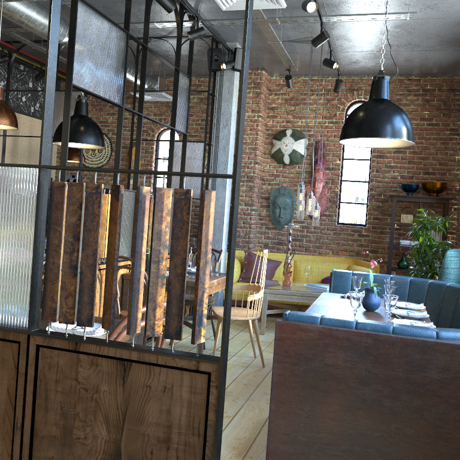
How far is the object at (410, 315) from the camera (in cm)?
370.7
